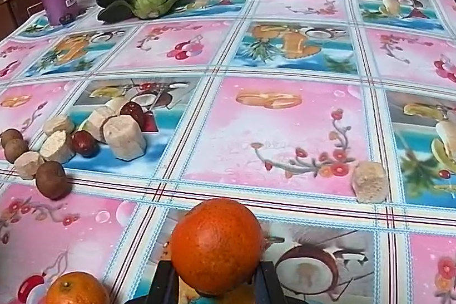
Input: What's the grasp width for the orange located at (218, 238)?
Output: ~3.2 centimetres
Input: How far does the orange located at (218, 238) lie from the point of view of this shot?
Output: ~10.7 centimetres
